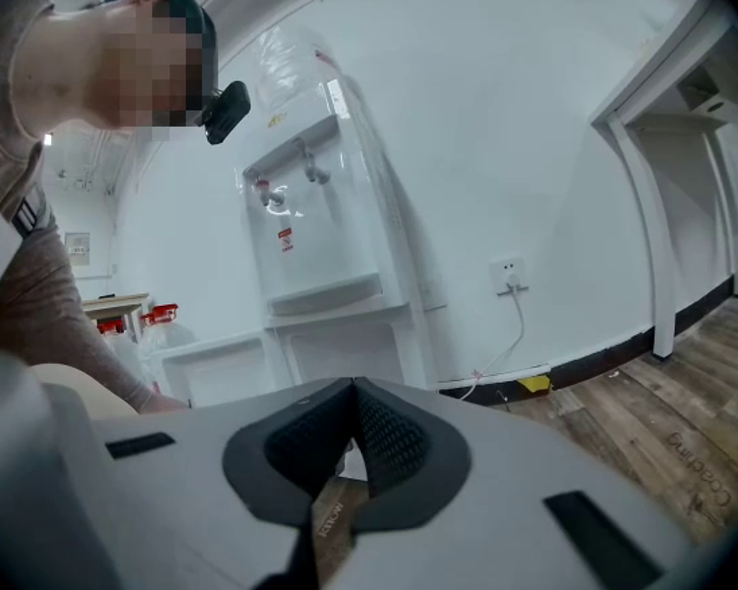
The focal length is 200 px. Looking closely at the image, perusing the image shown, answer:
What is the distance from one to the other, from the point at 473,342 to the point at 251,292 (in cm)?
81.7

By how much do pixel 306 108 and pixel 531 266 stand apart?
63.9cm

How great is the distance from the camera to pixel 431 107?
0.46 m

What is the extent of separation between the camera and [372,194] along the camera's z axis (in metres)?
0.29

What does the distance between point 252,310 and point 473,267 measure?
0.82m

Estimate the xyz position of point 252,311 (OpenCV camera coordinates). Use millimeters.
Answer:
(-483, 77, 775)

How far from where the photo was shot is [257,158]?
0.34m

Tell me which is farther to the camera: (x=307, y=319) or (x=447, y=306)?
(x=447, y=306)

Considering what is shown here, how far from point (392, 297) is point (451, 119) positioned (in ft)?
1.89

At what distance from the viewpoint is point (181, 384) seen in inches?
13.73

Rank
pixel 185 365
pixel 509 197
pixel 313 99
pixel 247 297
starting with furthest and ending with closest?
pixel 247 297
pixel 509 197
pixel 185 365
pixel 313 99

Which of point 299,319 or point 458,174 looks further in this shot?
point 458,174

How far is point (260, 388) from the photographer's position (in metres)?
0.42

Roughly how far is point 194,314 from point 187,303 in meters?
0.10

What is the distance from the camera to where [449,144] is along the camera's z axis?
1.546ft

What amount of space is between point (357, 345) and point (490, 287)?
38.6cm

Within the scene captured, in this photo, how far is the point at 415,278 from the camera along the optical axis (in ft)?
1.78

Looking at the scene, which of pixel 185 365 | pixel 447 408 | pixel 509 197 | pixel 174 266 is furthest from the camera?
pixel 174 266

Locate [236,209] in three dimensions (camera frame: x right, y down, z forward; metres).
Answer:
(-0.585, -0.370, 0.746)

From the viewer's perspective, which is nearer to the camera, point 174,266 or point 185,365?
point 185,365

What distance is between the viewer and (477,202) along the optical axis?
1.567 feet

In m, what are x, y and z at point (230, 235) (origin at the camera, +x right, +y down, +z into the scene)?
(-0.616, -0.260, 0.771)

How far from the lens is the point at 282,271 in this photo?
382 mm
